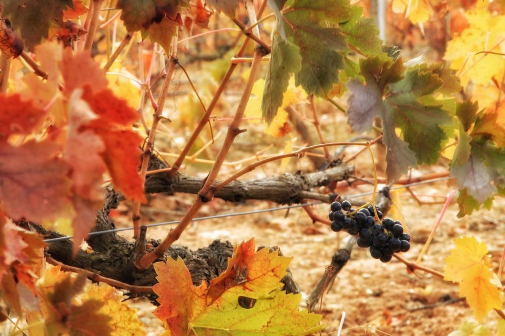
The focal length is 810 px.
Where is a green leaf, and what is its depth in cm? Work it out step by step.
Position in the image: (279, 75)
Endpoints: (267, 122), (288, 41)
Size in pixels = sqrt((288 - 267)^2 + (122 - 41)^2) = 84 px
Real size: about 10.0 cm
Distance = focal length * real size / size in pixels = 810 * 10.0 / 84 = 96.4 cm
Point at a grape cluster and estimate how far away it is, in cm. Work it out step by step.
Position in the image: (370, 230)
Endpoints: (331, 208), (408, 249)
Size in pixels = sqrt((408 - 331)^2 + (249 - 208)^2) = 87 px
Real size: about 12.6 cm
Distance = focal length * real size / size in pixels = 810 * 12.6 / 87 = 117.3 cm
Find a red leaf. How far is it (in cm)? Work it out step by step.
Position in the image: (124, 161)
Endpoints: (115, 130), (135, 200)
Size in pixels = sqrt((135 - 115)^2 + (200 - 130)^2) = 73 px
Real size: about 6.8 cm
Distance = focal length * real size / size in pixels = 810 * 6.8 / 73 = 75.5 cm
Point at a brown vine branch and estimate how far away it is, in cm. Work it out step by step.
Position in the image: (153, 133)
Endpoints: (133, 236), (176, 35)
Size in pixels = sqrt((176 - 133)^2 + (236 - 35)^2) = 206 px
Real size: about 32.2 cm
Distance = focal length * real size / size in pixels = 810 * 32.2 / 206 = 126.6 cm
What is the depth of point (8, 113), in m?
0.755
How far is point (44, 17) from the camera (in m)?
0.953
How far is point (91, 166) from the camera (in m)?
0.736
